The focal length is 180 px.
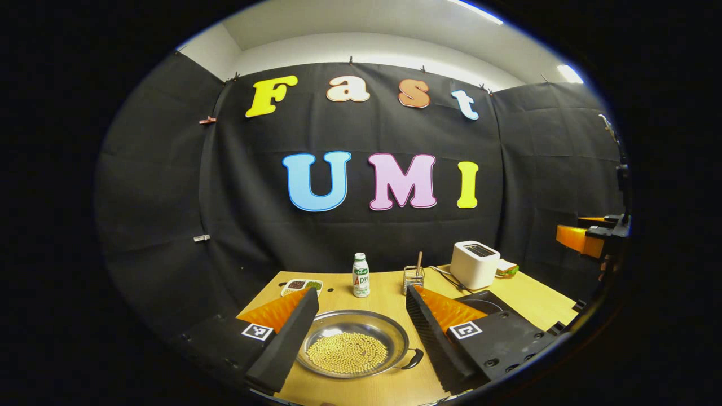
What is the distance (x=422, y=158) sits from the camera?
88.8 cm

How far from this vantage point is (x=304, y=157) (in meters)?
0.823

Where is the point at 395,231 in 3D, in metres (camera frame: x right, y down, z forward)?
(0.176, 0.148, 0.899)

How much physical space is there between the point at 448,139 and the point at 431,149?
15.1 cm

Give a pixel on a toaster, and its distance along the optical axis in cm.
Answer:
(474, 263), 54.4 cm

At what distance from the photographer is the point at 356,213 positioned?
872 mm

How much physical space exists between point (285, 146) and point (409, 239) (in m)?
0.837

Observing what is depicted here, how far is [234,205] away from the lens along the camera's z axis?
30.30 inches

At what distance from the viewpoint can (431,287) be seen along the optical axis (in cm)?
63.1

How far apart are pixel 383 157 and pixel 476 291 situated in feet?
2.644

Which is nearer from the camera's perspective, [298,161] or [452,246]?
[298,161]

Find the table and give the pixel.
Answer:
(383, 389)

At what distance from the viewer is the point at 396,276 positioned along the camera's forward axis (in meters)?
0.783

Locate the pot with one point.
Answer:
(353, 350)

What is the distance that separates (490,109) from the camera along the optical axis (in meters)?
0.919

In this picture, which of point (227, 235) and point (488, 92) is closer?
point (227, 235)

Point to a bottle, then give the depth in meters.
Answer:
(360, 275), 0.600 meters

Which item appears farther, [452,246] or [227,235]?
[452,246]

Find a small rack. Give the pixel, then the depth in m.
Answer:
(414, 277), 0.591 m

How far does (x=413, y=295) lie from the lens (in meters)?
0.126

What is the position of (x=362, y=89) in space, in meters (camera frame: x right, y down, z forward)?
(0.010, -0.744, 0.823)

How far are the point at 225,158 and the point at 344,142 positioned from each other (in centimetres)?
66.8
